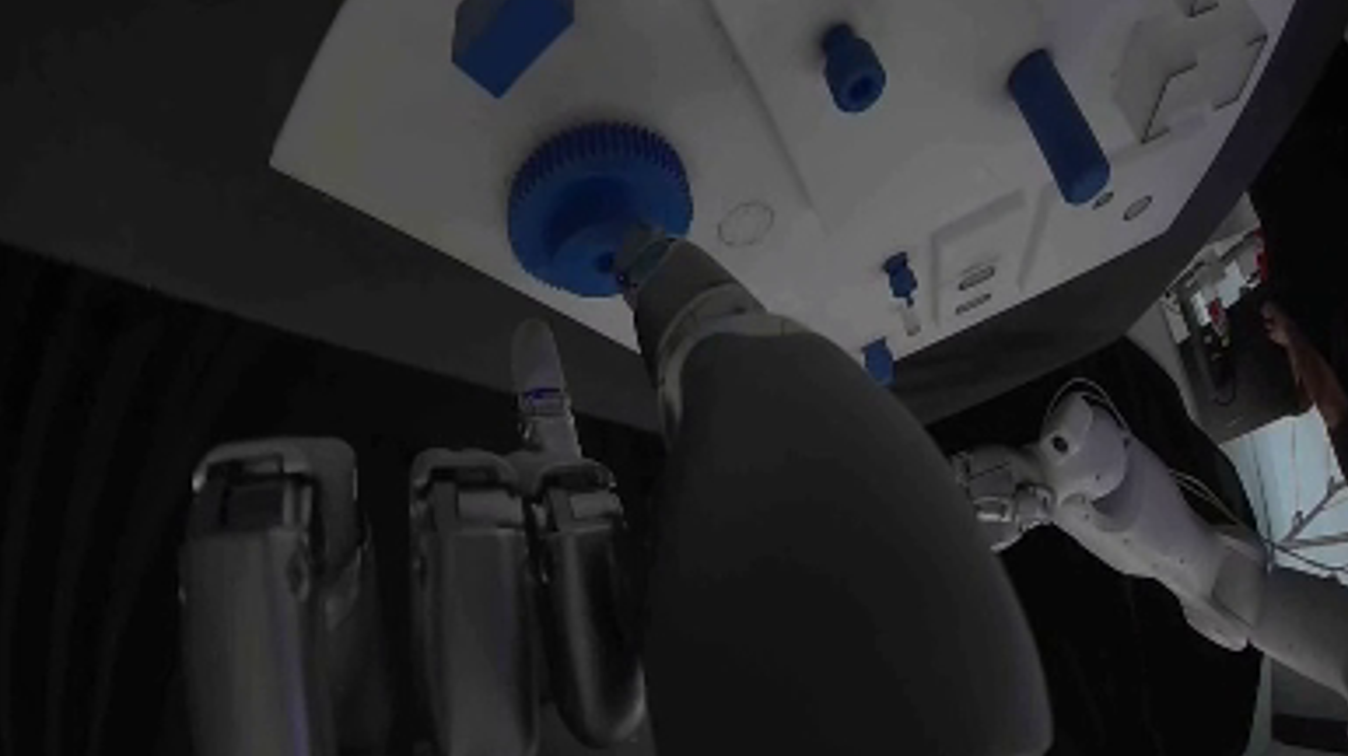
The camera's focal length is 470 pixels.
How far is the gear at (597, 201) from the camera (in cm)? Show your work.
True size ≈ 5.6 cm
Endpoints: (522, 266), (668, 141)
Apparent size = √((668 − 522)² + (266 − 141)²) = 192 px
Depth = focal length × true size / apparent size = 470 × 5.6 / 192 = 13.7 cm
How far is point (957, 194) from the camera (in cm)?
18.0
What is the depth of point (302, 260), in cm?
14.4
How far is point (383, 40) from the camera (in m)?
0.09
